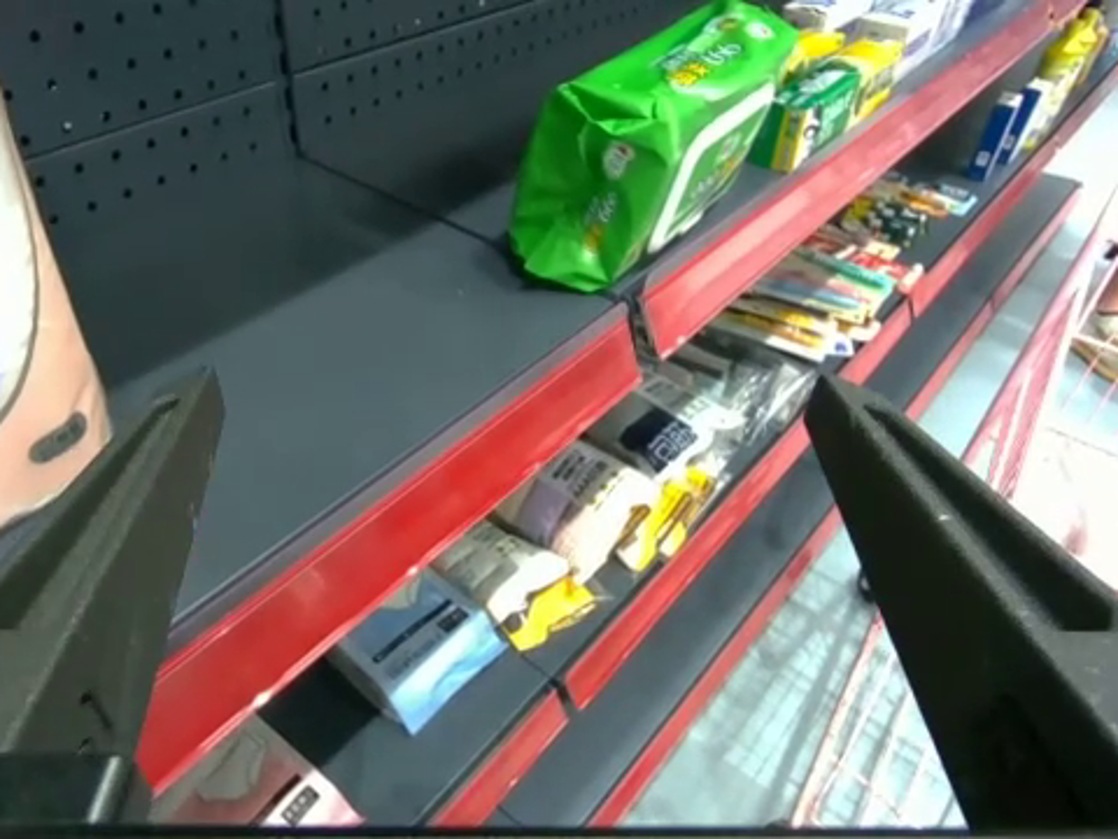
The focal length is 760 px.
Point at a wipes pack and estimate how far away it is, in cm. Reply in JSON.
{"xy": [646, 127], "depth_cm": 35.9}
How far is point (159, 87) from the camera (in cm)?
49.7
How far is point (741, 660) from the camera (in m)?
1.28
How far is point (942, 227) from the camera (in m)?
1.28
